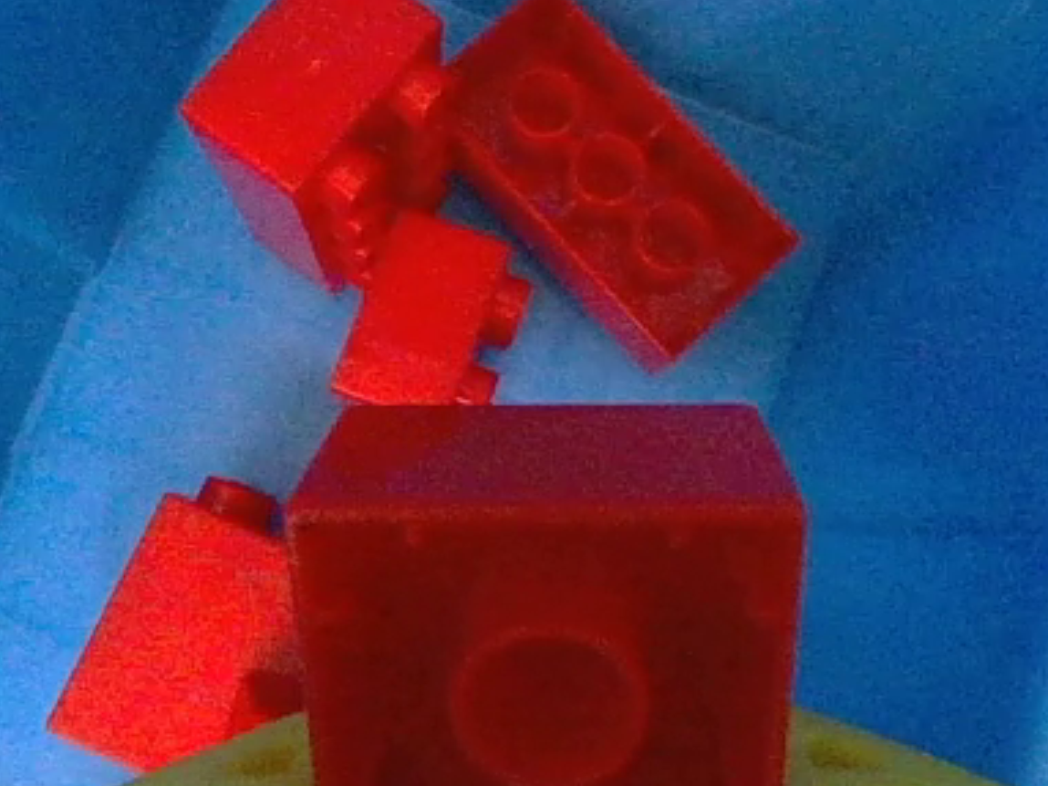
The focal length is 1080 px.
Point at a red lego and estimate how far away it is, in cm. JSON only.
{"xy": [548, 595], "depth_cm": 6.2}
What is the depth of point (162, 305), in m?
0.20
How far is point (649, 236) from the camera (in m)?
0.18
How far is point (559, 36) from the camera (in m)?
0.18
